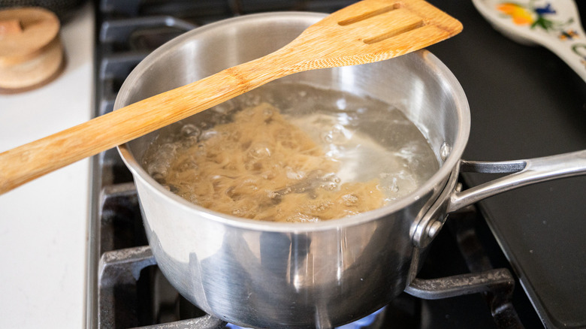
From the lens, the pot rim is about 36cm away.
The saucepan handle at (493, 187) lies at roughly 41cm from the camera.
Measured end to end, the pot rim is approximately 17cm.
